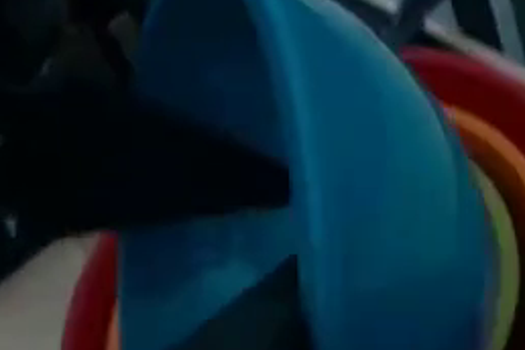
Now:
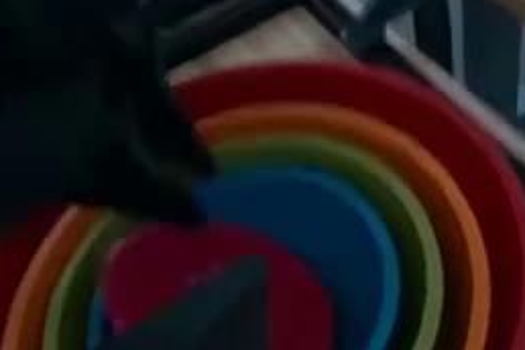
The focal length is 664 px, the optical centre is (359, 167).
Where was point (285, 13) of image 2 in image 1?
hidden
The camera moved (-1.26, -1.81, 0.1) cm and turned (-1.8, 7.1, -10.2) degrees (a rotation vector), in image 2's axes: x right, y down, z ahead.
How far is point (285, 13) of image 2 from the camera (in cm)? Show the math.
Same point in image 1: hidden, so can't triangulate
Estimated depth ~ 57.6 cm
